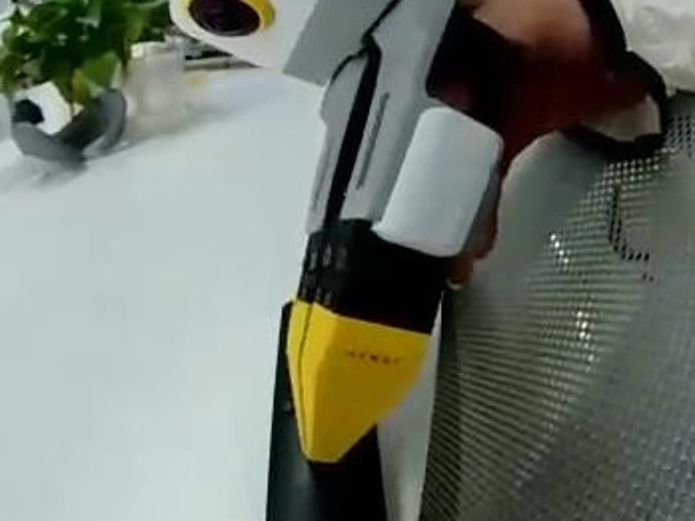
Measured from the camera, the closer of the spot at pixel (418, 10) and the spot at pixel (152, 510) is the spot at pixel (418, 10).
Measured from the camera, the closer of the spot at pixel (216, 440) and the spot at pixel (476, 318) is the spot at pixel (216, 440).
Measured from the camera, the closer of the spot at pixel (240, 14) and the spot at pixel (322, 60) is the spot at pixel (240, 14).
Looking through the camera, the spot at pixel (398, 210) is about 9 centimeters away.
